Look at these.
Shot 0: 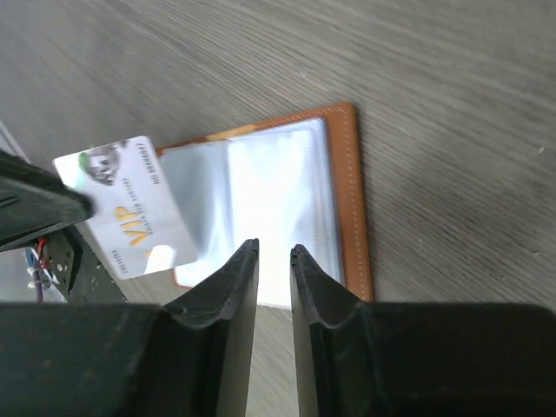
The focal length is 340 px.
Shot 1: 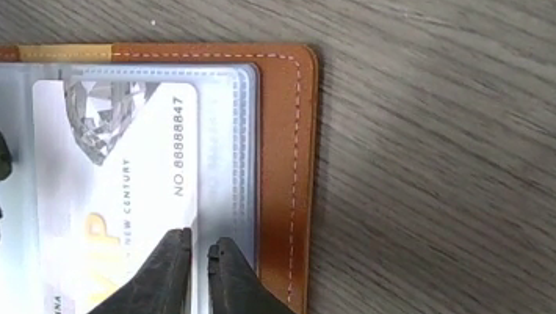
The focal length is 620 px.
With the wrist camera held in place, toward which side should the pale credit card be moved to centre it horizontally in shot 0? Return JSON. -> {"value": "right"}
